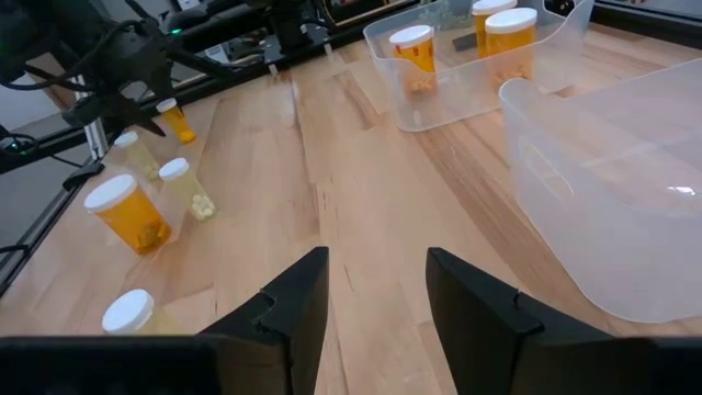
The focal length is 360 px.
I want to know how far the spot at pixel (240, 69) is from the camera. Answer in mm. 662 mm.
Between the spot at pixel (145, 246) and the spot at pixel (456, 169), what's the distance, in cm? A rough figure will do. 30 cm.
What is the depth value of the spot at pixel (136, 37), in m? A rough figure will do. 0.41 m.
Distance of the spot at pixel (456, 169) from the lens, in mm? 300 mm.
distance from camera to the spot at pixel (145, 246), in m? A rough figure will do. 0.34 m.
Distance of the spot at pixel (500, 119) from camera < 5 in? No.
